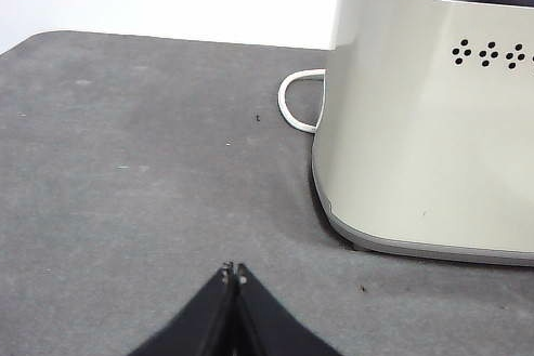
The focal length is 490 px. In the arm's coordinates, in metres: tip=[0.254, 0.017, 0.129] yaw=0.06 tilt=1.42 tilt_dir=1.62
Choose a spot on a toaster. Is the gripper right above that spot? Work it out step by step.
Toaster: at (447, 116)
Spot straight below the gripper: below the image
Gap right in the image ≈ 0.117 m
Gap up in the image ≈ 0.148 m
Image right, in the arm's axes = (cos(yaw), sin(yaw)) = (cos(0.06), sin(0.06)) = (0.998, 0.060)
Image up, in the arm's axes = (-sin(yaw), cos(yaw)) = (-0.060, 0.998)
Move = gap right × image right + gap up × image up = 0.117 × (0.998, 0.060) + 0.148 × (-0.060, 0.998) = (0.108, 0.155) m
Target = tip + move = (0.254, 0.017) + (0.108, 0.155) = (0.362, 0.172) m
Distance to move = √(0.108² + 0.155²) = 0.189 m
Lined up (within 0.02 m)? 0.189 ≥ 0.02, so no
